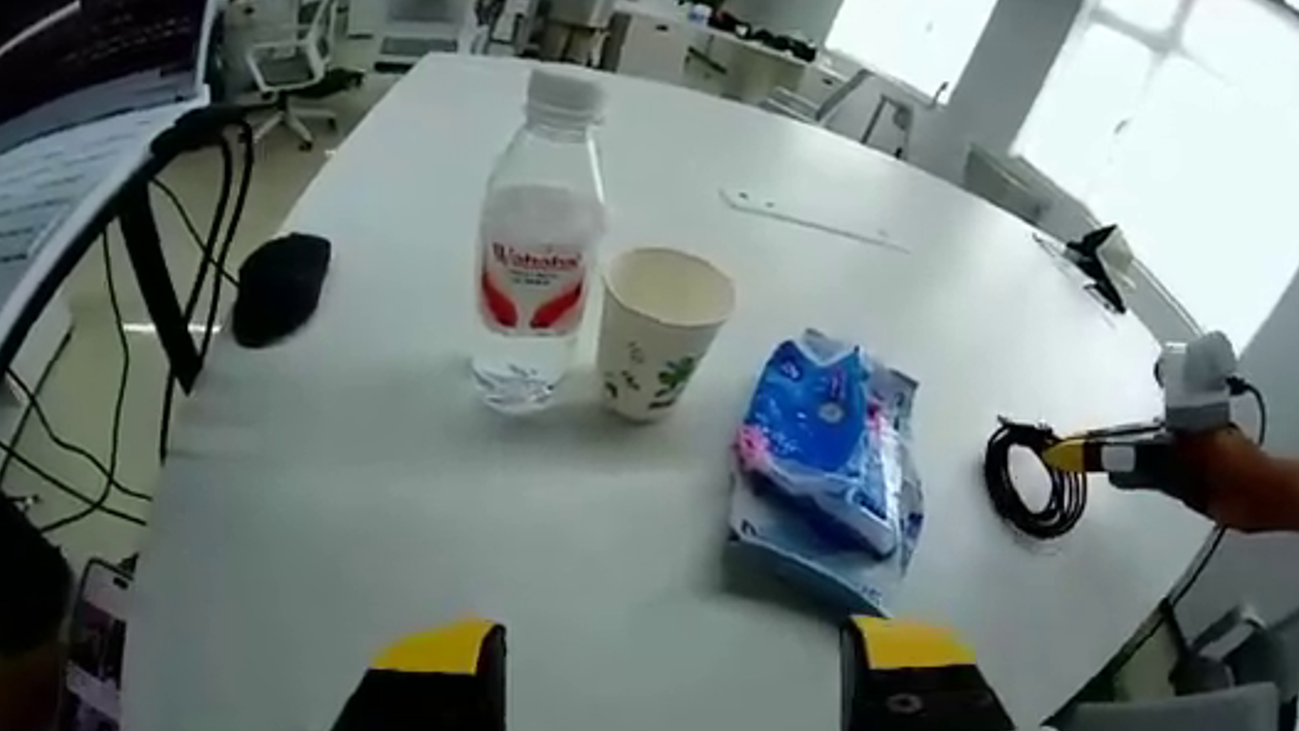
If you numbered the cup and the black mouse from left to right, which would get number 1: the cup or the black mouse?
The black mouse
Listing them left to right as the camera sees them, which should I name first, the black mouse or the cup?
The black mouse
